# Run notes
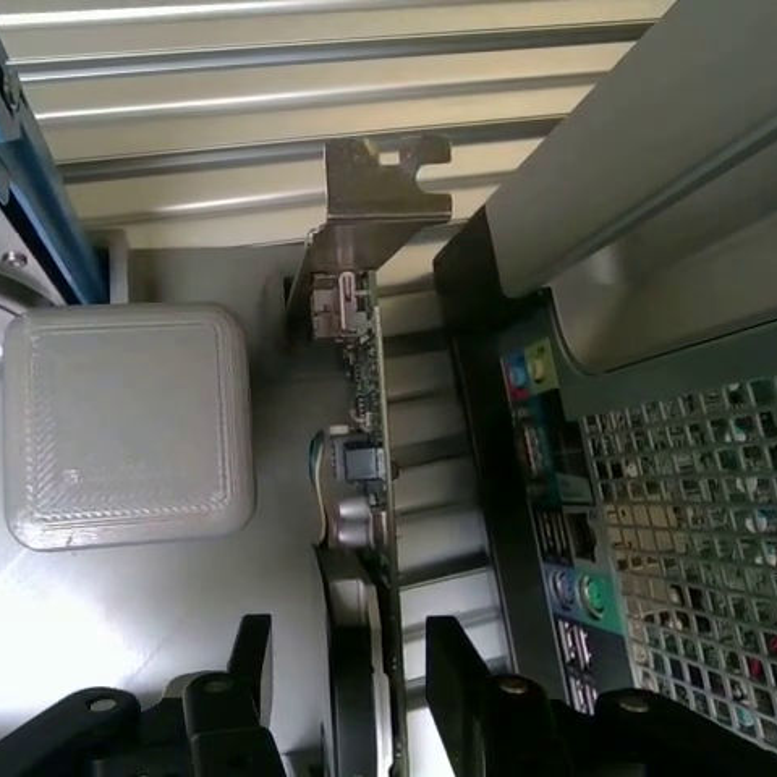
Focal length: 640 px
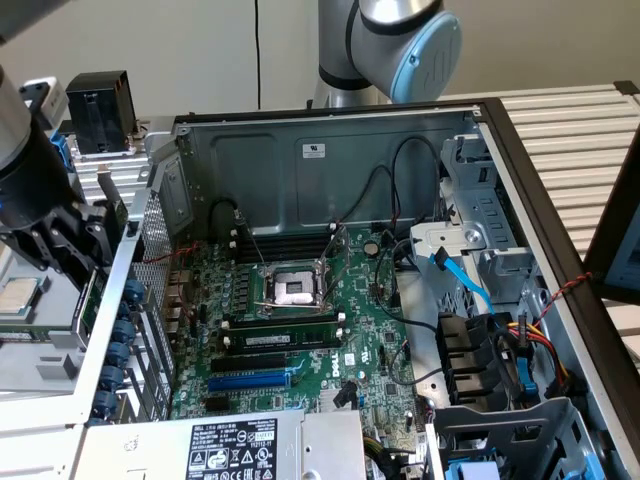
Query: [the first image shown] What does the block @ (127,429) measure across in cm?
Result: 2.8 cm
